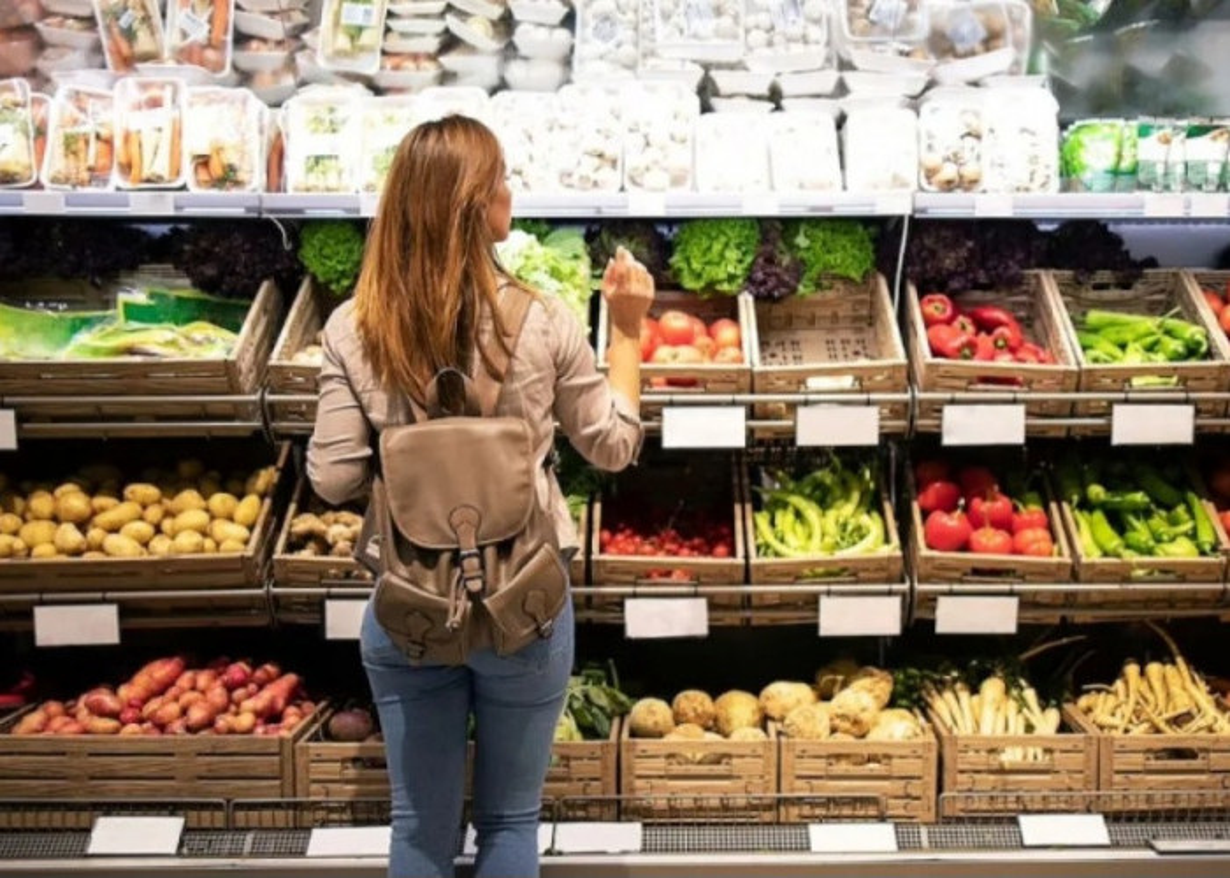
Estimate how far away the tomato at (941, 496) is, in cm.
383.4
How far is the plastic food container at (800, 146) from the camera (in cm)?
377.9
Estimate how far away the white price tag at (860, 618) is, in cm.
359.0
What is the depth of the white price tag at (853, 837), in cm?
342.8
